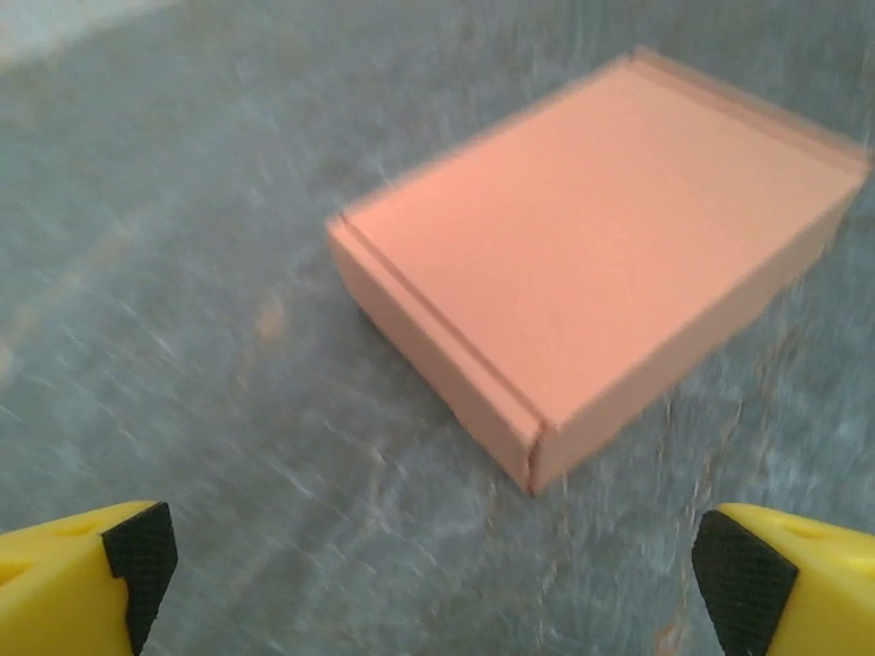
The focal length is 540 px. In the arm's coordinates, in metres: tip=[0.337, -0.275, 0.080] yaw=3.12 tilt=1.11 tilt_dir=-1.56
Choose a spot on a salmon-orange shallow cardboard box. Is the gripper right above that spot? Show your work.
Salmon-orange shallow cardboard box: at (554, 269)
Spot straight below the gripper: (458, 605)
Error right in the picture ~ 0.034 m
Error up in the picture ~ 0.082 m
Picture right, in the arm's axes = (cos(yaw), sin(yaw)) = (cos(3.12), sin(3.12)) = (-1.000, 0.022)
Picture up, in the arm's axes = (-sin(yaw), cos(yaw)) = (-0.022, -1.000)
Move = error right * picture right + error up * picture up = 0.034 * (-1.000, 0.022) + 0.082 * (-0.022, -1.000) = (-0.036, -0.081) m
Goal = tip + move = (0.337, -0.275) + (-0.036, -0.081) = (0.301, -0.356) m
Distance to move = sqrt((-0.036)**2 + (-0.081)**2) = 0.089 m
Lined up (within 0.02 m)? 0.089 >= 0.02, so no
